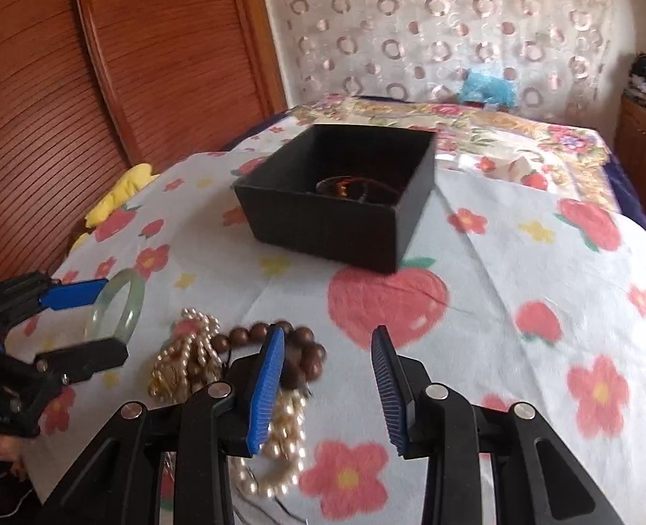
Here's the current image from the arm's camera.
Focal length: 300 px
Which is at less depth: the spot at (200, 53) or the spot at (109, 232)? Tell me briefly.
The spot at (109, 232) is closer to the camera.
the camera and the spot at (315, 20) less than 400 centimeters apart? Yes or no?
Yes
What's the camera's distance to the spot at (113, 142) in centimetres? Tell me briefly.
Close to 70.5 centimeters.
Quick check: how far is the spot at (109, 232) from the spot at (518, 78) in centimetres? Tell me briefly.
Straight line: 212.1 centimeters.
